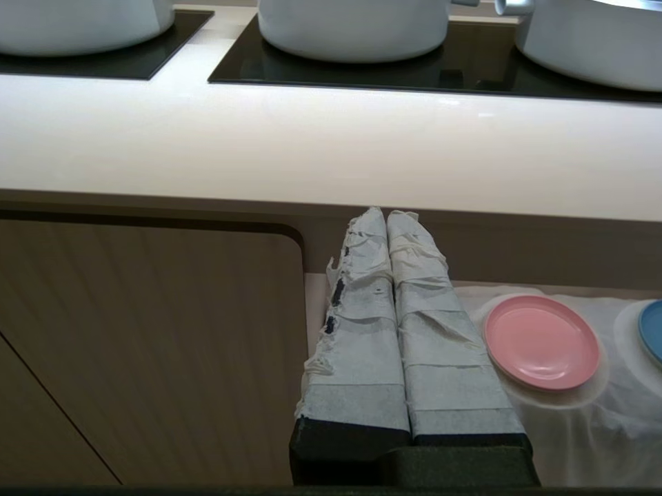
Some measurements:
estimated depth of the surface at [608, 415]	28 inches
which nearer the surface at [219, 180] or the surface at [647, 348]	The surface at [219, 180]
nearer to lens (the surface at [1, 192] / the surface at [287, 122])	The surface at [1, 192]
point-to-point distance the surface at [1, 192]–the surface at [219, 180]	8 inches
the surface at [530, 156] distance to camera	19 inches
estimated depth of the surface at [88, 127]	21 inches
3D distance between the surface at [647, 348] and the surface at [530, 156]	21 inches
